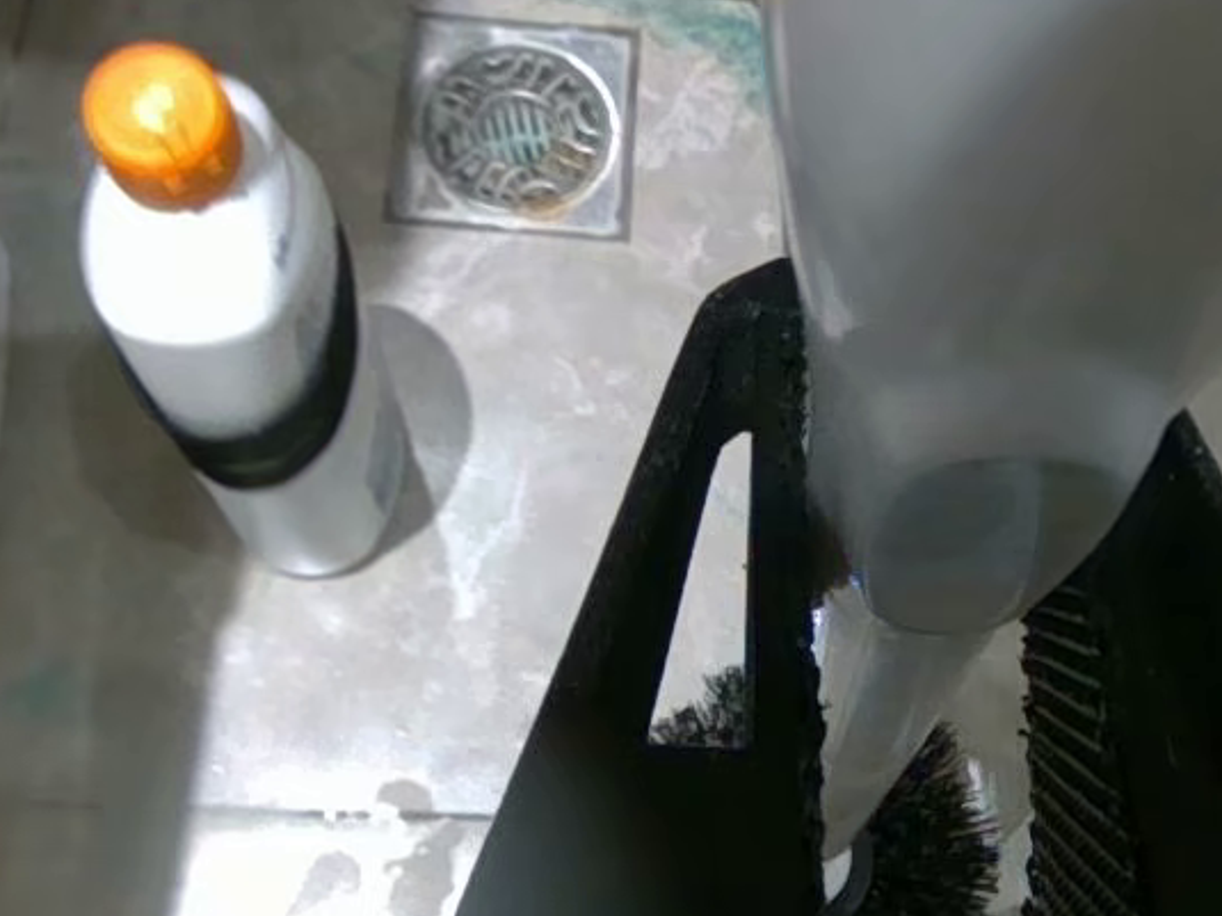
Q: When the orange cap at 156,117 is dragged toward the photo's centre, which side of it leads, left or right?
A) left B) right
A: B) right
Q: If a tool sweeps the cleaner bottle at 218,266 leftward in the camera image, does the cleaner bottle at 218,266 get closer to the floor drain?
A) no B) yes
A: A) no
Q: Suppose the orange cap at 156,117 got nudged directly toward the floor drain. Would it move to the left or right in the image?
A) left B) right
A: B) right
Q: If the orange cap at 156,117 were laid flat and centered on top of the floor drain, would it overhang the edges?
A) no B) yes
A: A) no
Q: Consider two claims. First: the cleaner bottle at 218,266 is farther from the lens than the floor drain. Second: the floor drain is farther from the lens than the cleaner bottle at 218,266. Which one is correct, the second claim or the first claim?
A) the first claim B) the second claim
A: B) the second claim
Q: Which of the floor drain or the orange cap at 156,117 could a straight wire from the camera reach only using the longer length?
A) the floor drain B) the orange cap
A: A) the floor drain
